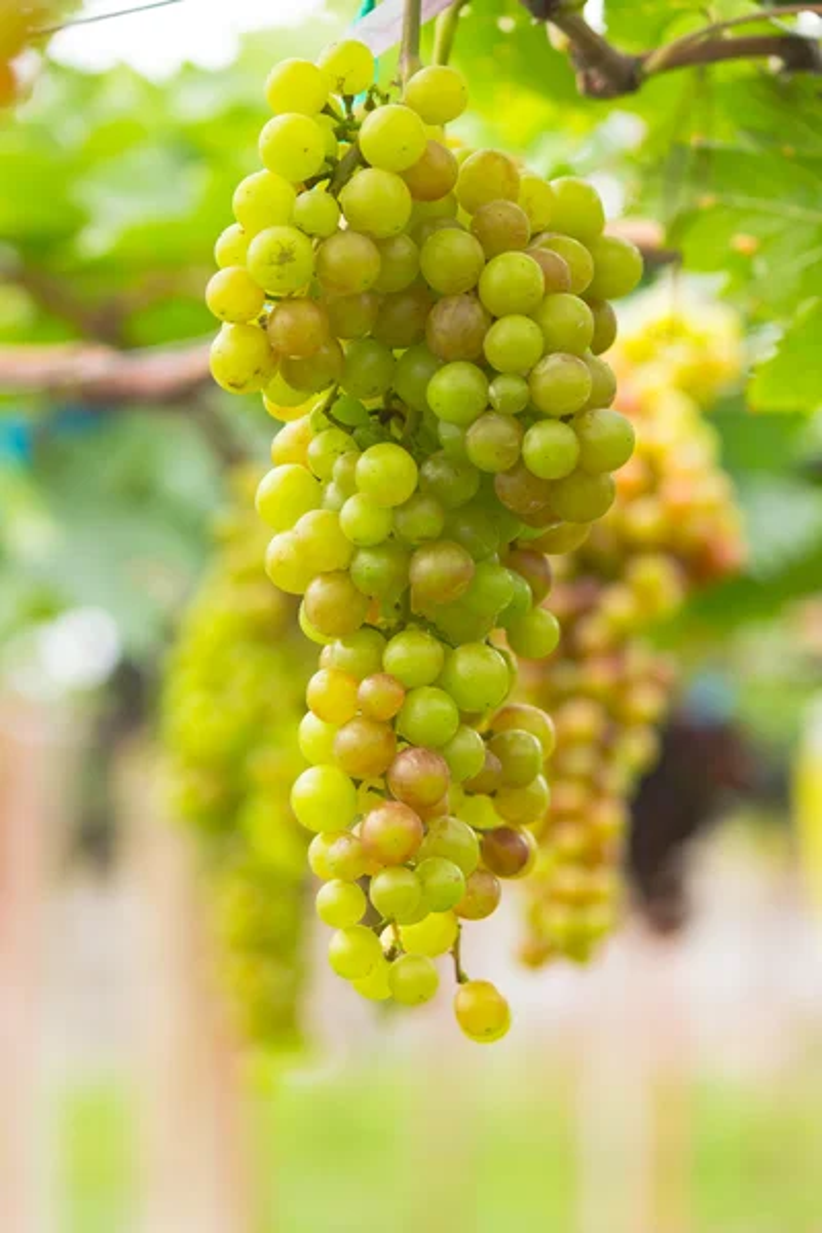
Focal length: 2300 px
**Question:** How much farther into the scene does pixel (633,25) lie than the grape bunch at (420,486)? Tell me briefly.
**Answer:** I'd say 7.1 inches.

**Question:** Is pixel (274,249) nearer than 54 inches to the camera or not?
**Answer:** Yes

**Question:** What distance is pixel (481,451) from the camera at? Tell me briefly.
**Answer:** Depth: 24.2 inches.

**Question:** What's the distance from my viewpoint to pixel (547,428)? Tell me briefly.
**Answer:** It's roughly 24.3 inches from the lens.

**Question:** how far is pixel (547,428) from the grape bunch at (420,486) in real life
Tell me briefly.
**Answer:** roughly 1.6 inches

